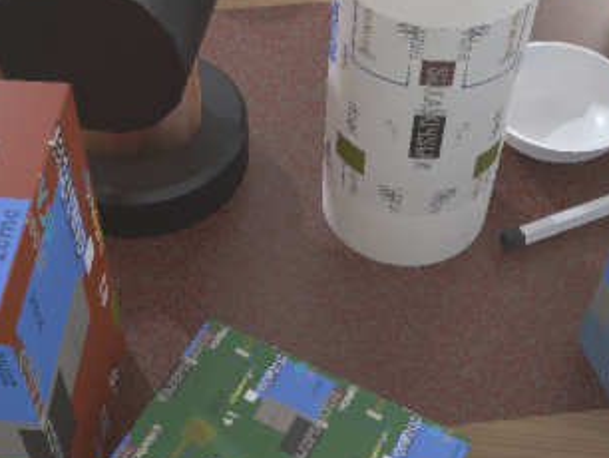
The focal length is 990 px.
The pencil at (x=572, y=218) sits 52 centimeters from the camera.
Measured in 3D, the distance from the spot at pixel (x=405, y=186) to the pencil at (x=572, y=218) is 11 centimeters.
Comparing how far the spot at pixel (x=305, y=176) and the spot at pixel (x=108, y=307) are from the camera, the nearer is the spot at pixel (x=108, y=307).
